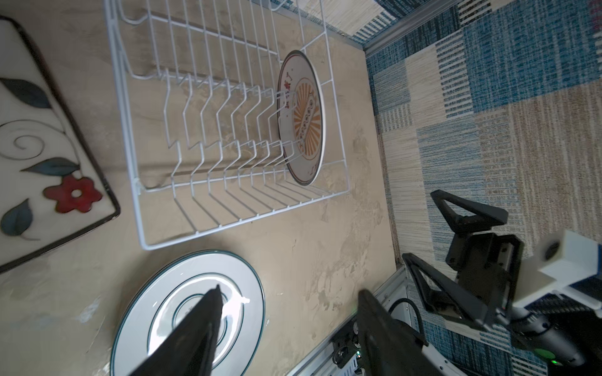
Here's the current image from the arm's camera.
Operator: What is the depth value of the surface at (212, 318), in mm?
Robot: 78
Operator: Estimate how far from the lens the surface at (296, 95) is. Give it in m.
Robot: 0.347
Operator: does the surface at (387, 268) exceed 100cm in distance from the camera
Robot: no
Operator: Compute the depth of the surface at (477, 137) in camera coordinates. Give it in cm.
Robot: 55.9
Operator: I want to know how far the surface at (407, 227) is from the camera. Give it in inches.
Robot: 28.8
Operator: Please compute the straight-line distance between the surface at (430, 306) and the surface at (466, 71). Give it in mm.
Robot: 597
